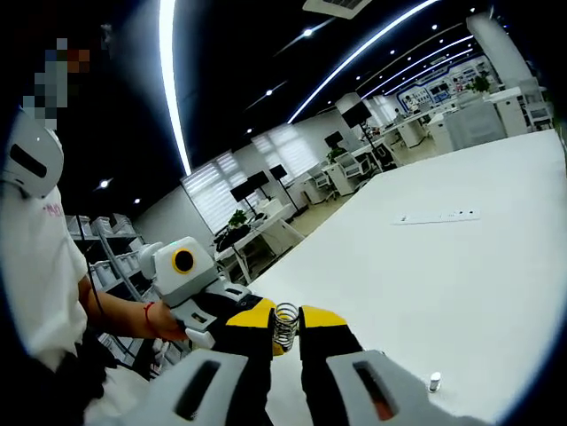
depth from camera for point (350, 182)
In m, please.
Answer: 3.78
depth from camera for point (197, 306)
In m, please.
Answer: 0.16
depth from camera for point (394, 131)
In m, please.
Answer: 4.75
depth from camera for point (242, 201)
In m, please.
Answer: 4.79
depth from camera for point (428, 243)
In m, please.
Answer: 0.34
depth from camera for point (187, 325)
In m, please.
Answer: 0.13
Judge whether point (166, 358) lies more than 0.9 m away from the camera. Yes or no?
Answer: Yes
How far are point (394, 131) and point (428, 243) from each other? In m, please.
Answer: 6.08
